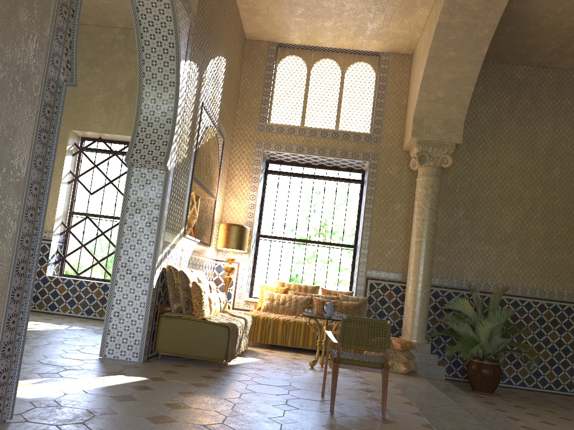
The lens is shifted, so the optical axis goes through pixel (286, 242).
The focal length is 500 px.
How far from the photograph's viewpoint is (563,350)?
12.3 metres

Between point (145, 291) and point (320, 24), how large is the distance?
816cm

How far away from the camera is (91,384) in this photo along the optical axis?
6.05 meters

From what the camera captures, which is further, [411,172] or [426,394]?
[411,172]

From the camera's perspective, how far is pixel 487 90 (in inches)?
513

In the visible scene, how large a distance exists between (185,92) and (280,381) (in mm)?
5091

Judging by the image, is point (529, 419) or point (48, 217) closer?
point (529, 419)

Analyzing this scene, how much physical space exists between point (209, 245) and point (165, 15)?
5.49 meters

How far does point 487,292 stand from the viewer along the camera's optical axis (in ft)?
41.2

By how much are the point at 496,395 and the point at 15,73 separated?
10.9 metres

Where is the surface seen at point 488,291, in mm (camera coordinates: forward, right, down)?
(12551, 5096, 1234)

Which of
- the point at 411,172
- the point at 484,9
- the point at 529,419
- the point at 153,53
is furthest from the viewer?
the point at 411,172

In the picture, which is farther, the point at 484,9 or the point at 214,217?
the point at 214,217

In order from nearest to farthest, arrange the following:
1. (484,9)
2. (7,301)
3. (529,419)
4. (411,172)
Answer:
(7,301) < (529,419) < (484,9) < (411,172)

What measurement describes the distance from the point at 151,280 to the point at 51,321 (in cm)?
517

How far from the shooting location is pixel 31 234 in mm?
4431

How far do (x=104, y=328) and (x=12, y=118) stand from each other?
460 cm

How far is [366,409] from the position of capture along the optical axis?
6507 millimetres

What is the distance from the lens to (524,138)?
12866mm

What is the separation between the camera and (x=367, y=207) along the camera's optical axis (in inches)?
508

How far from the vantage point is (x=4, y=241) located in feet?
13.3

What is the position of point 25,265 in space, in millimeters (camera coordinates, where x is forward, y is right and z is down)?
(4393, -2314, 199)

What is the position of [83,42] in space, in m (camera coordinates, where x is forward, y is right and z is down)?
(13.71, -5.61, -5.54)
